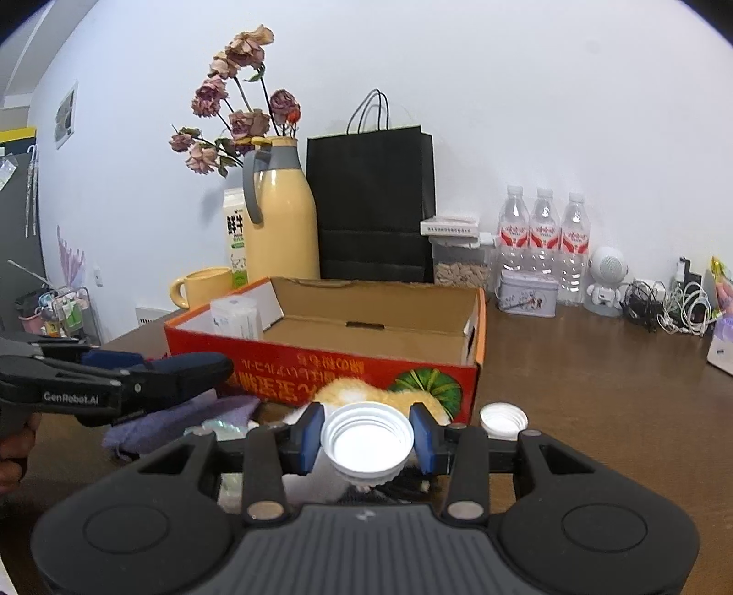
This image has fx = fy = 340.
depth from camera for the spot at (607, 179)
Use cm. 50.9 centimeters
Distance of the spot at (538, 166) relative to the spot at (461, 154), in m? 0.162 meters
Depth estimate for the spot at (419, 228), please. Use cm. 58.8 centimeters
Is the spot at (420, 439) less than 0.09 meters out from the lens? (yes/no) No
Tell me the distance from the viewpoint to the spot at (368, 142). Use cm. 57.5 centimeters
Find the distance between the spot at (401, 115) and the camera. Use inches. 24.5 inches
